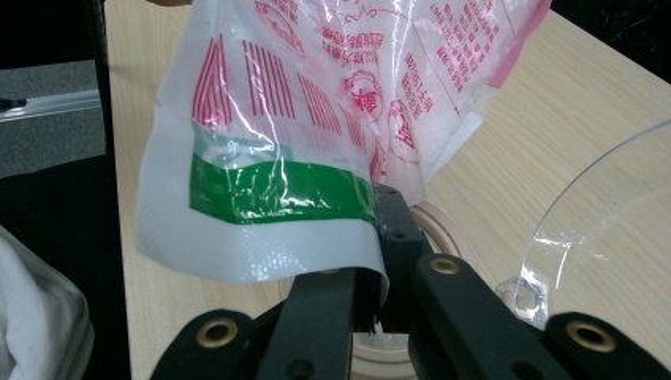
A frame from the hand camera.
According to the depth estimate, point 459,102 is 13.2cm from the camera.
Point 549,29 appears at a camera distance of 47.2cm.
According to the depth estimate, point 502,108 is 35.3cm from the camera.
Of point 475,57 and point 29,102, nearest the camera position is point 475,57.
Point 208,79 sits 8.4cm from the camera.
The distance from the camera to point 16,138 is 105.7cm.
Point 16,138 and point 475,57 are 139.5cm apart.
